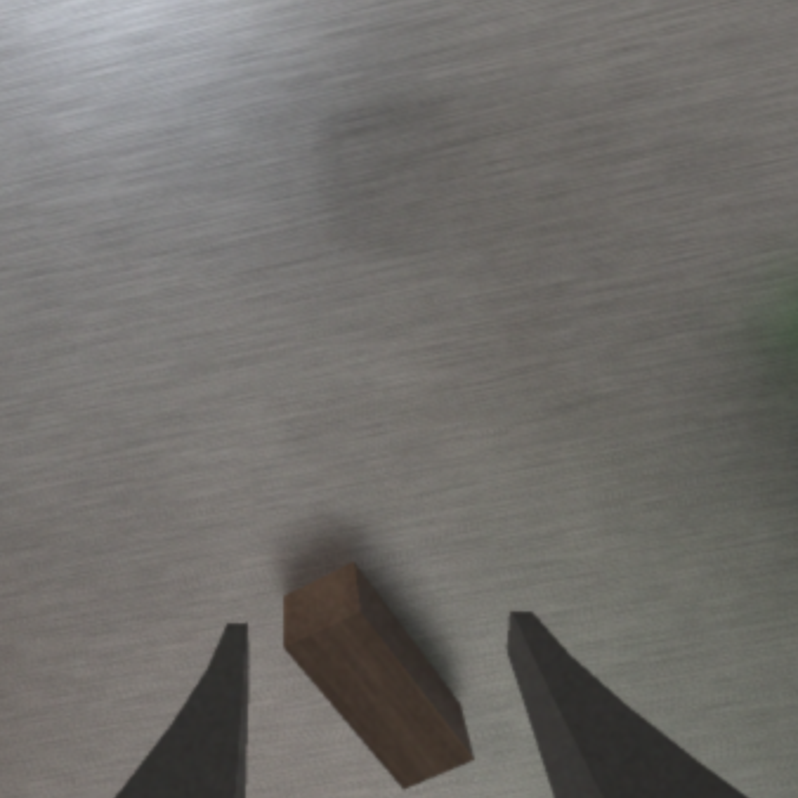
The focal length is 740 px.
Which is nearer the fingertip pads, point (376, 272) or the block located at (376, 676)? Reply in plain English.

That would be point (376, 272).

